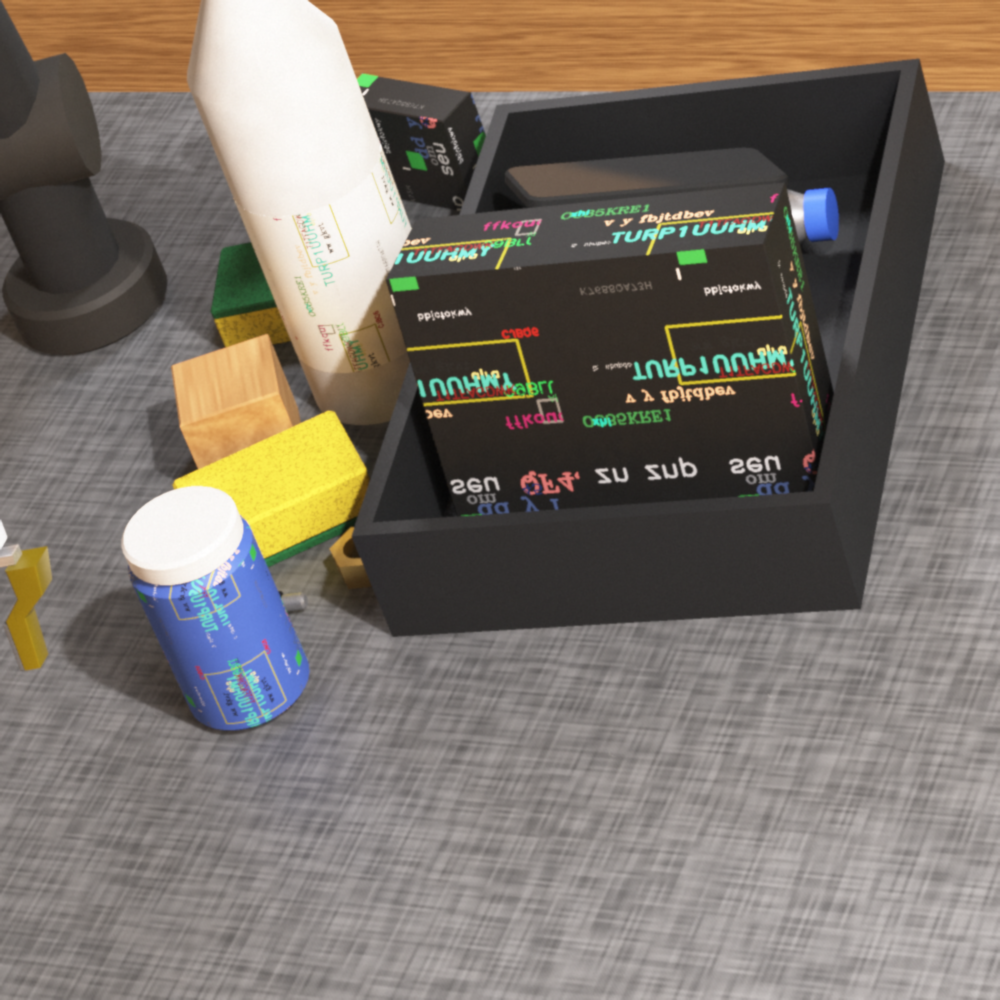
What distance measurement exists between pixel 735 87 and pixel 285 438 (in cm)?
33.9

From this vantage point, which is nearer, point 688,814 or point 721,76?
point 688,814

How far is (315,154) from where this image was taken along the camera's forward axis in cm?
199.9

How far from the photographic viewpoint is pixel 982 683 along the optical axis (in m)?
1.821

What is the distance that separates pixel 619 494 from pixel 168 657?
0.847 ft

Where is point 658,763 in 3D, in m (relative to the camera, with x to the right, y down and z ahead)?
(0.080, 0.133, 1.842)

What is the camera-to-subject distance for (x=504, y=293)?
6.276 ft

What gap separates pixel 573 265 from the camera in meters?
1.893

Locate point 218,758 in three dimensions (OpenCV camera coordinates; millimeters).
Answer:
(-150, 137, 1937)

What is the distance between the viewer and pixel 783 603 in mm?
1894

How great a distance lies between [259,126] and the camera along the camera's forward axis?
198.3cm

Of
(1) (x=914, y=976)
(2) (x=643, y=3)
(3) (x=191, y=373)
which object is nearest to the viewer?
(1) (x=914, y=976)

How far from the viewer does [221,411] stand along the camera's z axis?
206.7 cm

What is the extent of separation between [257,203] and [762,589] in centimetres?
36.8

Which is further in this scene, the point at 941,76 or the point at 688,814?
the point at 941,76

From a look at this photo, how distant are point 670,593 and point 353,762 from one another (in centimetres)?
18.8

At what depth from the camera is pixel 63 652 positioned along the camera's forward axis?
6.693ft

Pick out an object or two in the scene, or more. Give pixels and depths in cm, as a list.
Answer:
- jar (214, 608): 188.7 cm
- phone (641, 176): 208.3 cm
